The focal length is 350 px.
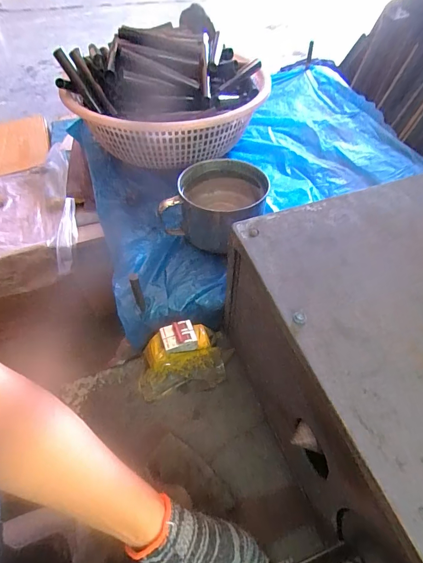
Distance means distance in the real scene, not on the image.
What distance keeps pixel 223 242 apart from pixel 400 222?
254 mm

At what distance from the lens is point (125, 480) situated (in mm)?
295

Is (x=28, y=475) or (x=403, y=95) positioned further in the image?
(x=403, y=95)

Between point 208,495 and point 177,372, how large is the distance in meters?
0.160

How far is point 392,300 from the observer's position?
0.311m

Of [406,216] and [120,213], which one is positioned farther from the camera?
[120,213]

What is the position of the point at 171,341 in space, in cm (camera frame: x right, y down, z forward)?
(-5.3, 8.1, 46.6)

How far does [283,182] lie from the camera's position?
2.225 feet

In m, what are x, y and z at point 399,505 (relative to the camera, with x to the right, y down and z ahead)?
(0.121, 0.144, 0.221)

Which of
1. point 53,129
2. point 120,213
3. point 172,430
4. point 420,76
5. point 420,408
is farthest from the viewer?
point 53,129

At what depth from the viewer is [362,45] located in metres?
1.246

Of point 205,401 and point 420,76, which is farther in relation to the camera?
point 420,76

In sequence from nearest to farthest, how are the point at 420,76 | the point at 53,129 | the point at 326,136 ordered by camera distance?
1. the point at 326,136
2. the point at 420,76
3. the point at 53,129

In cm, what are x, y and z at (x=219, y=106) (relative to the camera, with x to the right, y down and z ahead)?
(1.4, -32.2, 65.1)

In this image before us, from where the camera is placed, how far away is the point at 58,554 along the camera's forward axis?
2.368 ft

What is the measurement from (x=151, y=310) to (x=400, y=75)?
116.2cm

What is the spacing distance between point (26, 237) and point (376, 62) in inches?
50.94

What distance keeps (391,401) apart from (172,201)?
0.384 m

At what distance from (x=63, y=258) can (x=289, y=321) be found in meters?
0.972

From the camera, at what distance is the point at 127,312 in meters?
0.483

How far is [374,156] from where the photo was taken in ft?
2.376

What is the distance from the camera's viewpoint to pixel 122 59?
0.639 m

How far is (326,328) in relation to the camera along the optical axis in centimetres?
30.0
